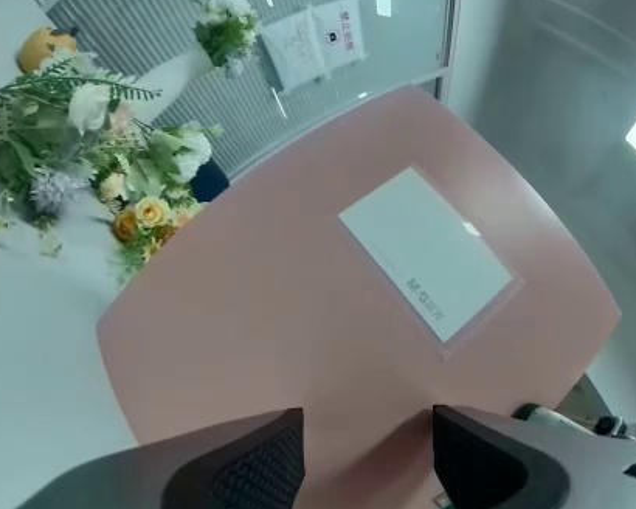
camera-to-pixel [473, 259] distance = 3.8 inches
viewer distance to pixel [467, 393] = 3.1 inches
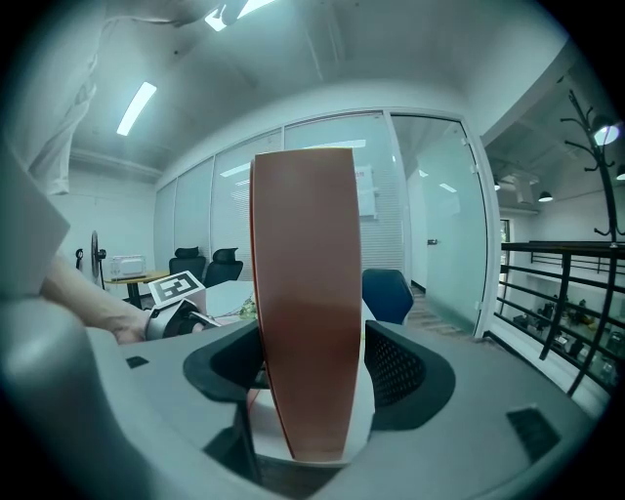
camera-to-pixel [226, 180] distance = 64.8 inches
viewer distance to pixel [367, 174] = 46.8 inches
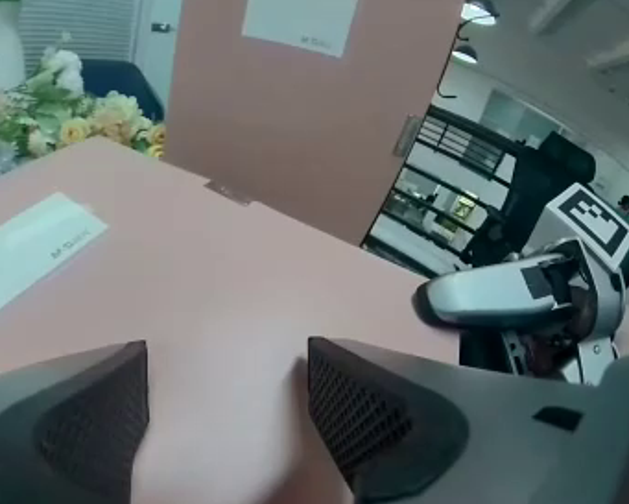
camera-to-pixel [185, 325] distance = 3.9 inches
viewer distance to pixel [345, 52] = 7.5 inches
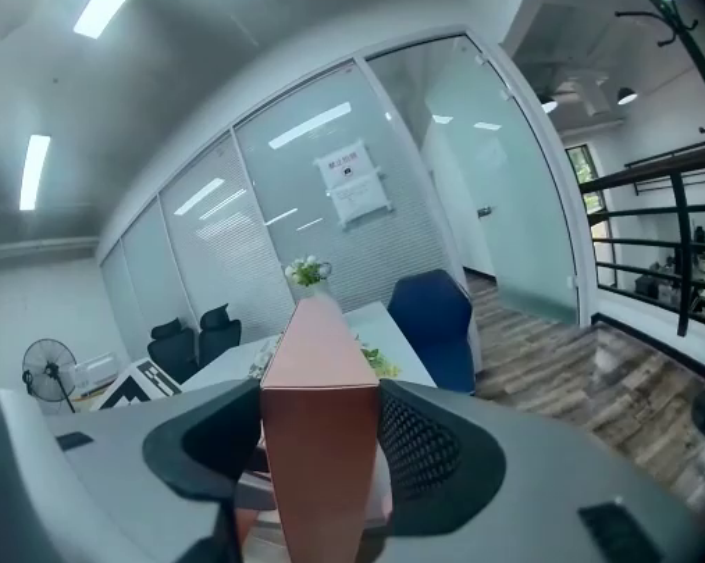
camera-to-pixel [196, 332] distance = 67.5 inches
viewer distance to pixel [166, 157] = 56.7 inches
